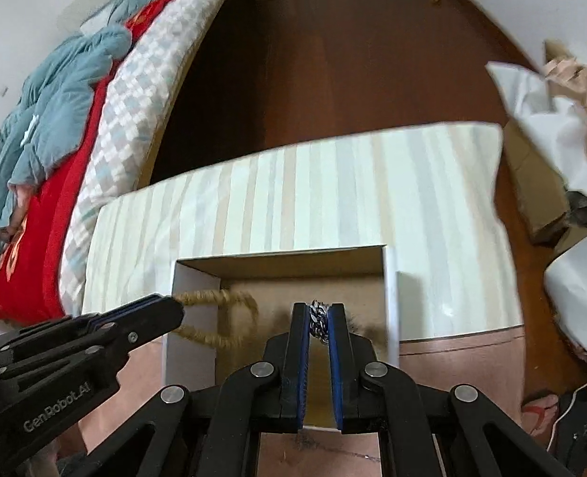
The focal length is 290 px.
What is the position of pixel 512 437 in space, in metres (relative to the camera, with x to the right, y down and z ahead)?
(0.047, 0.044, 0.039)

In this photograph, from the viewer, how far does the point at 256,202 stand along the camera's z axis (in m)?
0.316

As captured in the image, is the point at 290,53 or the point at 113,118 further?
the point at 290,53

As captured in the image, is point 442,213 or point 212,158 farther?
point 212,158

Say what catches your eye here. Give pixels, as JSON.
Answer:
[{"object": "tan braided bracelet", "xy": [221, 318]}, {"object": "thin necklace", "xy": [366, 457]}]

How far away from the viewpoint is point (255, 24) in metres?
1.366

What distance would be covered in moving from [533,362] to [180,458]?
738mm

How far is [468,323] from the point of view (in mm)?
199

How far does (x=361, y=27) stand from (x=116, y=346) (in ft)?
4.654

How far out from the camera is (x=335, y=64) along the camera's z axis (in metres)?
0.995

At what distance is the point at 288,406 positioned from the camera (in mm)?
65

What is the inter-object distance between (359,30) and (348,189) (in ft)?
3.874

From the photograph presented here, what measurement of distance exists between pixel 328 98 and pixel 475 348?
95.0 centimetres

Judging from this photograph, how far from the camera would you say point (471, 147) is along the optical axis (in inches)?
9.87

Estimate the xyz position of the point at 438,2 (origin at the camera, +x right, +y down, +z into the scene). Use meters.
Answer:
(0.683, -1.179, 0.949)

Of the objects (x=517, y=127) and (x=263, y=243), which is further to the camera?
(x=517, y=127)

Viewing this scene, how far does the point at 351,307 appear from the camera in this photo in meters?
0.240

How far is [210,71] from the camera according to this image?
4.272 feet
